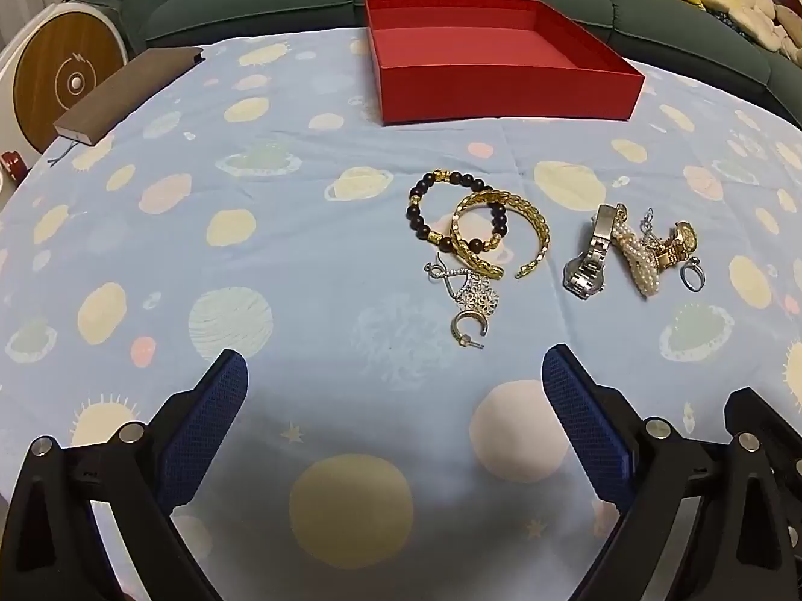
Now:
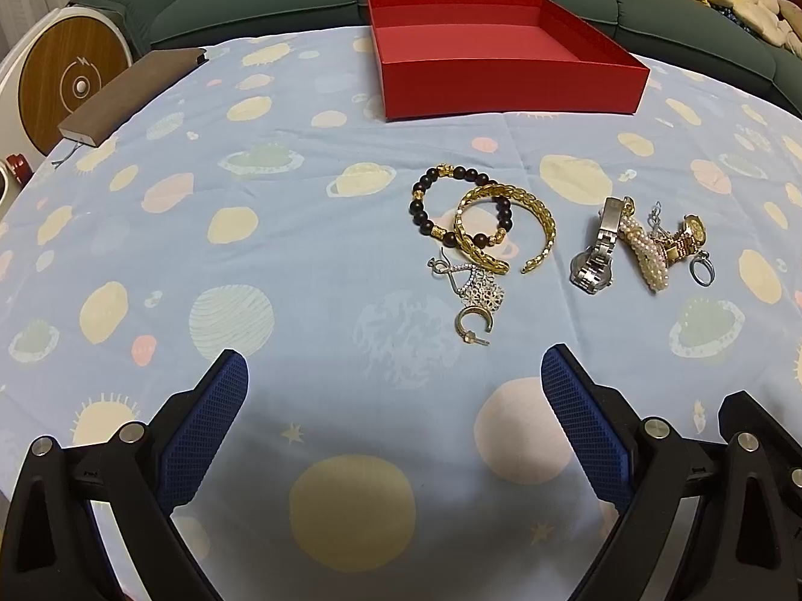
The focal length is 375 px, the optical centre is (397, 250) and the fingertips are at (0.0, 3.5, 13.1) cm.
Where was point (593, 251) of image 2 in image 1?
[585, 257]
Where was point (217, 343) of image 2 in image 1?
[216, 344]
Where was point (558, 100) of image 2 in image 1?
[554, 106]
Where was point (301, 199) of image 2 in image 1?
[299, 201]
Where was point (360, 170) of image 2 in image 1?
[357, 173]
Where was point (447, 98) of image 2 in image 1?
[444, 103]
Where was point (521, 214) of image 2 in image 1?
[516, 220]
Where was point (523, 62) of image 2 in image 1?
[519, 69]
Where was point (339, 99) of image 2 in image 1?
[336, 101]
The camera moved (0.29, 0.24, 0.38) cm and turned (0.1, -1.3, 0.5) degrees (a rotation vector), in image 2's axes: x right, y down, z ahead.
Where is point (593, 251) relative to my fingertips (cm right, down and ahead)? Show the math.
Match in image 1: (585, 257)
Lens distortion: too large to triangulate
Depth by eye ≈ 18.6 cm
Right of the camera ≈ 10.8 cm
Down from the camera ≈ 0.1 cm
Offset = (right, down, depth) - fingertips = (10.8, 0.1, 18.6) - (0.0, 3.5, 13.1) = (10.8, -3.4, 5.5) cm
Between the fingers? no
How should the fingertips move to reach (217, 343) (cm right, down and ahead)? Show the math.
Match in image 1: (216, 344)
Lens distortion: noticeable, but triangulation still works here
Corrected for the turn = (216, 344) rotated by (-0.1, 1.3, -0.5) degrees = (227, 345)
Disparity in x = 227 - 217 = 10 px
Pixels from centre = 227 - 397 = -170 px
Depth = (focal length × move right - pixels from centre × move ahead) / disparity = (375 × 0.29 - (-170) × 0.38) / 10 = (108.75 - (-64.6)) / 10 = 173.35 / 10 = 17.3 cm
Right of the camera ≈ -9.3 cm
Down from the camera ≈ 4.8 cm
Offset = (right, down, depth) - fingertips = (-9.3, 4.8, 17.3) - (0.0, 3.5, 13.1) = (-9.3, 1.3, 4.2) cm
Between the fingers? no
